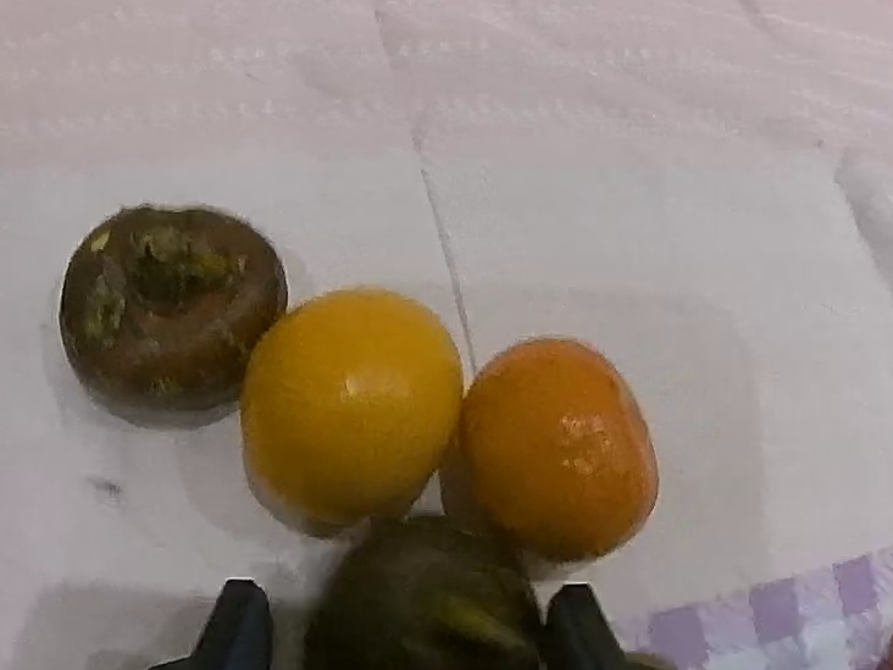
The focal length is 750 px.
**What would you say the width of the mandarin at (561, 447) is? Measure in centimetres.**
It's about 3.0 centimetres across.

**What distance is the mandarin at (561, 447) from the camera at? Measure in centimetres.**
Around 11.3 centimetres.

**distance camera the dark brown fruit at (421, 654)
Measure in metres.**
0.103 metres.

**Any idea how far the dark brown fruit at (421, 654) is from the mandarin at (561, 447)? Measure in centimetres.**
Roughly 3.8 centimetres in a straight line.

